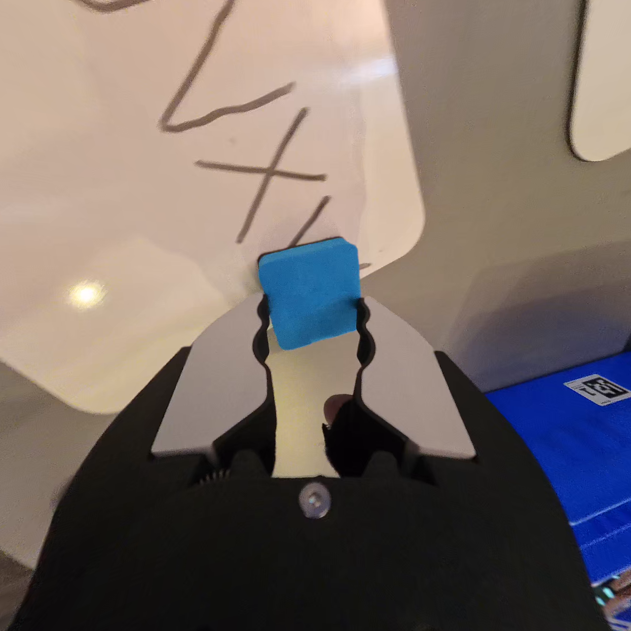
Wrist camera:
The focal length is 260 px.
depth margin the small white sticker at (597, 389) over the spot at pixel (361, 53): 0.122 meters
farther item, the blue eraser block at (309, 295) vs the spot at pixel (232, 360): the blue eraser block at (309, 295)
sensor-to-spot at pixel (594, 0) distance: 0.124 meters
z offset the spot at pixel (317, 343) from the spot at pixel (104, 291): 0.048 meters
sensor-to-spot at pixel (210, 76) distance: 0.105 meters
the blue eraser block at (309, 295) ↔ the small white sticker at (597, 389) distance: 0.285 meters
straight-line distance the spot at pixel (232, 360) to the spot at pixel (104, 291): 0.092 meters
